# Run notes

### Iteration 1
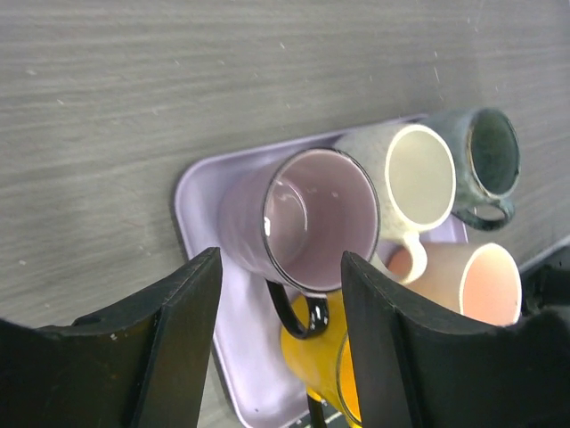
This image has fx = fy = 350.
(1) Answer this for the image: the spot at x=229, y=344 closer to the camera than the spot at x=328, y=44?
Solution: yes
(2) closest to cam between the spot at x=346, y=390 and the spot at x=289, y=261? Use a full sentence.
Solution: Between the spot at x=346, y=390 and the spot at x=289, y=261, the one more in the foreground is the spot at x=346, y=390.
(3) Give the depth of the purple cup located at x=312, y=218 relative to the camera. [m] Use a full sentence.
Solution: Measured from the camera, the purple cup located at x=312, y=218 is 0.290 m away.
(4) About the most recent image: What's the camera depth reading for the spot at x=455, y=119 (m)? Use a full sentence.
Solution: The picture puts the spot at x=455, y=119 at a depth of 0.297 m.

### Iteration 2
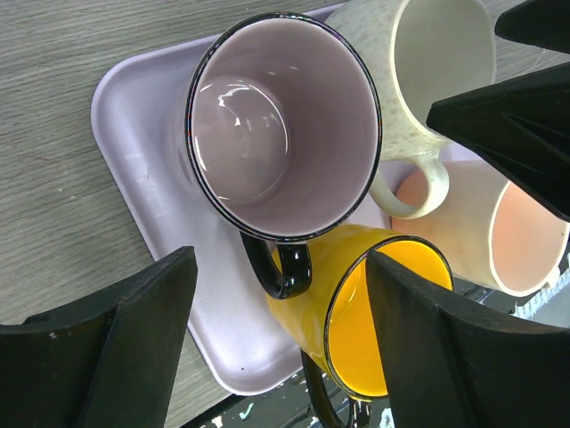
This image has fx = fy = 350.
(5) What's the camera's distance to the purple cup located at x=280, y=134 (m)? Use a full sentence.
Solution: Looking through the camera, the purple cup located at x=280, y=134 is about 0.220 m away.

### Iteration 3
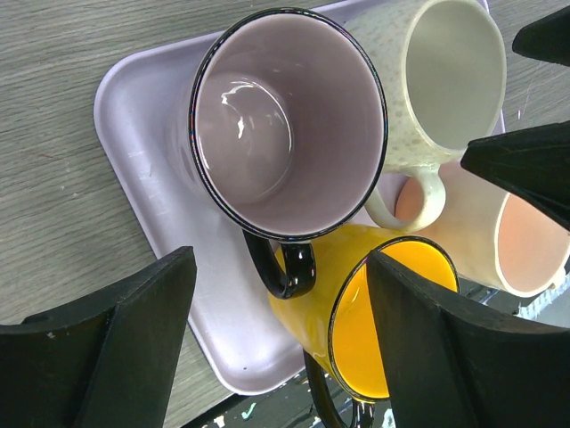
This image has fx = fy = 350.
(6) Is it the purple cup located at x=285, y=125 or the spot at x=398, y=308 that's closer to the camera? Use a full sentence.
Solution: Depth-wise, of the purple cup located at x=285, y=125 and the spot at x=398, y=308, the nearer is the spot at x=398, y=308.
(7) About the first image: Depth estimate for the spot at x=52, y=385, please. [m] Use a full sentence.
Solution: The range from the camera to the spot at x=52, y=385 is 0.047 m.

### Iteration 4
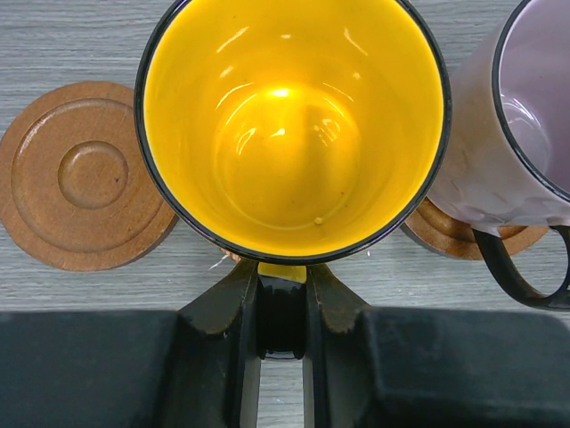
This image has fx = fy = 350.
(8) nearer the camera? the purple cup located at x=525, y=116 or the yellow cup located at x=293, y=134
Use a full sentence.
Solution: Between the purple cup located at x=525, y=116 and the yellow cup located at x=293, y=134, the one closer to the camera is the yellow cup.
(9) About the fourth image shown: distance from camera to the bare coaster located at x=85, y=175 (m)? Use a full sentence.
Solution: The depth of the bare coaster located at x=85, y=175 is 0.201 m.
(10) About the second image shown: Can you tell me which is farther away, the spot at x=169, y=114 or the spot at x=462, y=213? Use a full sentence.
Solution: Comparing the spot at x=169, y=114 with the spot at x=462, y=213, the object at greater depth is the spot at x=462, y=213.
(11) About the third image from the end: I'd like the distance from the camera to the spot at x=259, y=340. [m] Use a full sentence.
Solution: The distance between the lens and the spot at x=259, y=340 is 0.242 m.
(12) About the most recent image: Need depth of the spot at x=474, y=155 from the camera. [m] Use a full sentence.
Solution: As far as I can tell, the spot at x=474, y=155 is 0.133 m from the camera.
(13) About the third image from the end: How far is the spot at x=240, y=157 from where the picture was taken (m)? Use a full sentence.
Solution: The range from the camera to the spot at x=240, y=157 is 0.212 m.
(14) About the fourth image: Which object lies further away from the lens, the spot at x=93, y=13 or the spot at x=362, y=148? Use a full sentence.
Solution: Measured from the camera, the farther of the spot at x=93, y=13 and the spot at x=362, y=148 is the spot at x=93, y=13.
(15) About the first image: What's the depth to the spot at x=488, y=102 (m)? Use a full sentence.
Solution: Measured from the camera, the spot at x=488, y=102 is 0.454 m away.
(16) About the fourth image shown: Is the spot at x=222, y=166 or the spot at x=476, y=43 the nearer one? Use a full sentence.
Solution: Looking at the spot at x=222, y=166 and the spot at x=476, y=43, what sits nearer the lens is the spot at x=222, y=166.
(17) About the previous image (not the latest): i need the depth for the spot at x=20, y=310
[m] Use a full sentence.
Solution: The distance from the camera to the spot at x=20, y=310 is 0.176 m.
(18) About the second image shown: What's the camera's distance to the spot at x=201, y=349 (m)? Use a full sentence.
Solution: From where the picture was taken, the spot at x=201, y=349 is about 0.215 m away.
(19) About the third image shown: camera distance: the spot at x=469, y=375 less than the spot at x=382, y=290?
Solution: yes
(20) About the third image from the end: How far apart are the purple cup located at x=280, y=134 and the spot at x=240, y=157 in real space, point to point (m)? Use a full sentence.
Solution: distance from the purple cup located at x=280, y=134 to the spot at x=240, y=157 is roughly 0.030 m
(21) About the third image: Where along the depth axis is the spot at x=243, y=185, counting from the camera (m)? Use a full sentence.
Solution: The camera sees the spot at x=243, y=185 at a depth of 0.213 m.
